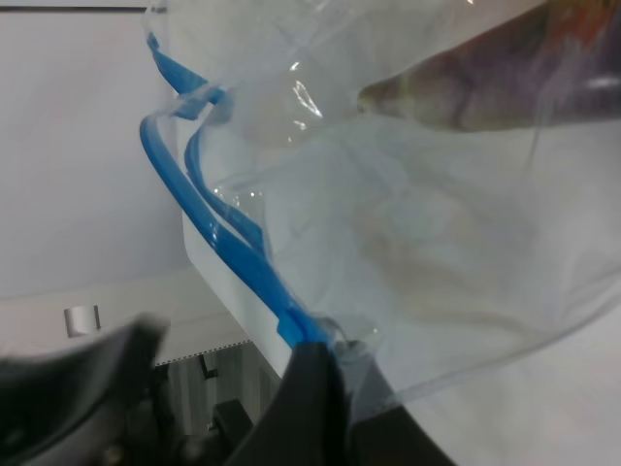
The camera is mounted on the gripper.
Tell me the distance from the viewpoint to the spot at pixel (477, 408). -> 33.3 centimetres.
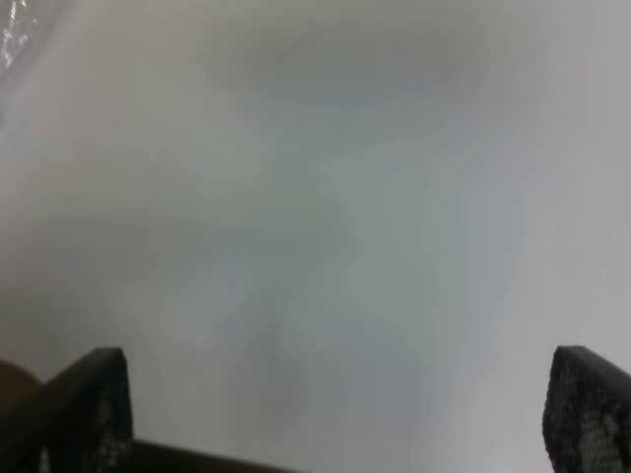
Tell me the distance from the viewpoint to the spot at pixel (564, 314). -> 30.7 centimetres.
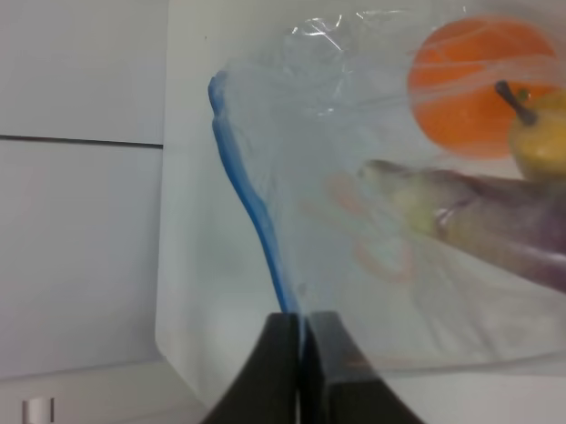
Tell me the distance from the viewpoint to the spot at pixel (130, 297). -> 96.6 centimetres.
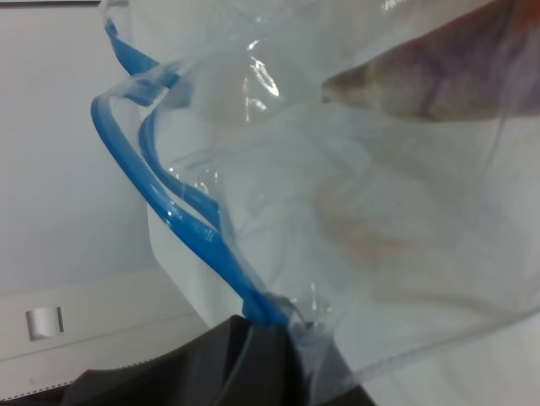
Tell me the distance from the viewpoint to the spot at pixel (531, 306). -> 27.8 centimetres.
